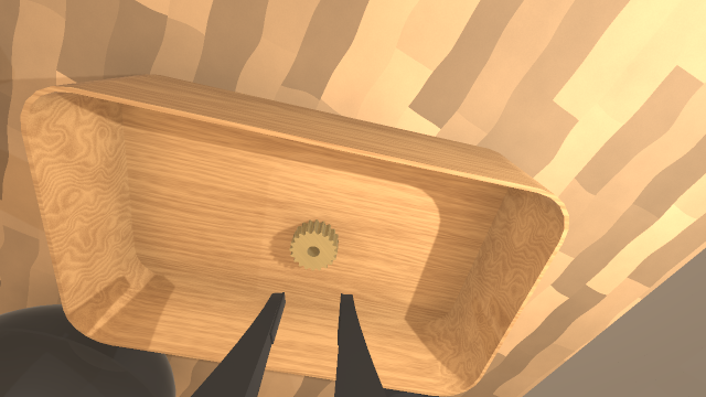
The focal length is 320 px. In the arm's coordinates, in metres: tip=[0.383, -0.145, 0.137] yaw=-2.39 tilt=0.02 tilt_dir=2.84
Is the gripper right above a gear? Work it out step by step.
Gear: pixel (317, 238)
Spot straight below the gripper: (329, 204)
Error right in the image ≈ -0.008 m
Error up in the image ≈ -0.021 m
Image right, in the arm's axes = (cos(yaw), sin(yaw)) = (cos(-2.39), sin(-2.39)) = (-0.731, -0.683)
Image up, in the arm's axes = (-sin(yaw), cos(yaw)) = (0.683, -0.731)
Move = error right × image right + error up × image up = -0.008 × (-0.731, -0.683) + (-0.021) × (0.683, -0.731) = (-0.008, 0.021) m
Target = tip + move = (0.383, -0.145) + (-0.008, 0.021) = (0.375, -0.124) m
Length of the move = √((-0.008)² + 0.021²) = 0.022 m
Lined up (within 0.02 m)? 0.022 ≥ 0.02, so no
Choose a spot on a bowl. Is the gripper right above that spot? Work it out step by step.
Bowl: pixel (71, 363)
Spot straight below the gripper: (329, 204)
Error right in the image ≈ -0.278 m
Error up in the image ≈ -0.191 m
Image right, in the arm's axes = (cos(yaw), sin(yaw)) = (cos(-2.39), sin(-2.39)) = (-0.731, -0.683)
Image up, in the arm's axes = (-sin(yaw), cos(yaw)) = (0.683, -0.731)
Move = error right × image right + error up × image up = -0.278 × (-0.731, -0.683) + (-0.191) × (0.683, -0.731) = (0.073, 0.329) m
Target = tip + move = (0.383, -0.145) + (0.073, 0.329) = (0.456, 0.184) m
Length of the move = √(0.073² + 0.329²) = 0.337 m
Lined up (within 0.02 m)? 0.337 ≥ 0.02, so no
